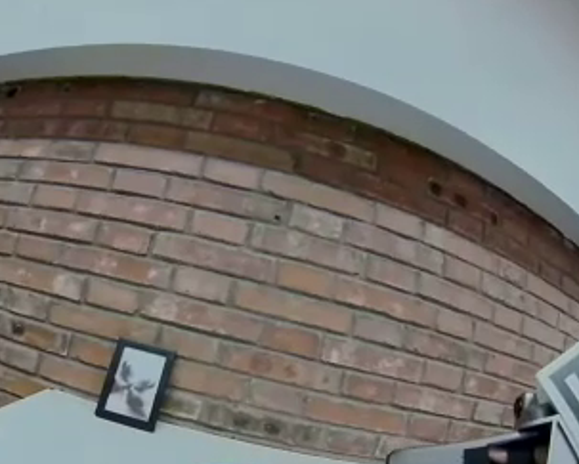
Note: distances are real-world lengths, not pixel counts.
The direct distance between the spot at pixel (x=222, y=283) and the spot at pixel (x=2, y=201) works out to 54.1 cm.
The distance separating the spot at pixel (x=199, y=86) and the spot at pixel (x=289, y=426) is roughly 74.3 cm.
From the viewpoint of this photo, the spot at pixel (x=121, y=405) is 36.1 cm away.
The spot at pixel (x=2, y=201) is at a depth of 46.3 cm.
Measured from the camera, the farther of the spot at pixel (x=199, y=86) and the spot at pixel (x=222, y=283) is the spot at pixel (x=199, y=86).
The depth of the spot at pixel (x=23, y=401) is 28.2 cm.
The range from the camera to the spot at pixel (x=289, y=426) is 46.7 cm.
By my estimate, the spot at pixel (x=107, y=403) is 35.5 cm from the camera.
